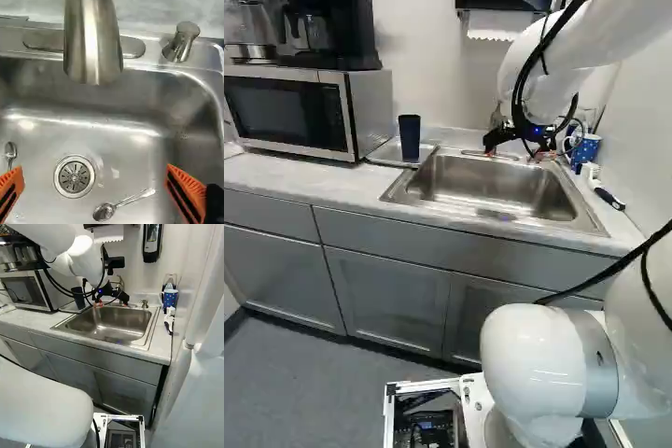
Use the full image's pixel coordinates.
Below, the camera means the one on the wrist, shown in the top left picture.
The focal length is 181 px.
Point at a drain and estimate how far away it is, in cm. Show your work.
Position in the image: (74, 176)
Endpoints: (53, 176), (95, 176)
Apparent span = 95 − 53 = 42 px
Physical span ≈ 11.4 cm
Distance from the camera = focal length × physical span ÷ apparent span = 181 × 11.4 ÷ 42 = 49.1 cm
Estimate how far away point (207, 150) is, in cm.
33.8
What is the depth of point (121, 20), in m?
0.409
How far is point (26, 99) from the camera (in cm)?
50.9
